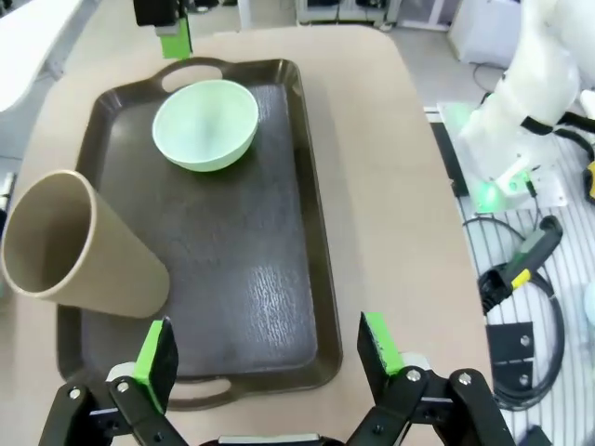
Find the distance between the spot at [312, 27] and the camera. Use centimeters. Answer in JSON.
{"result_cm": 48.3}
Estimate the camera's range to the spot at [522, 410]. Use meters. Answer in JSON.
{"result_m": 0.382}
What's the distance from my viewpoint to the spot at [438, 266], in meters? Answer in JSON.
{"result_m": 0.330}
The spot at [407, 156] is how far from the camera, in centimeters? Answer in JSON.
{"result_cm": 38.1}
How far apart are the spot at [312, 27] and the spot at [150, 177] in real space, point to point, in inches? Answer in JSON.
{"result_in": 14.0}
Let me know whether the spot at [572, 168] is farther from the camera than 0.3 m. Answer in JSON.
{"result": true}
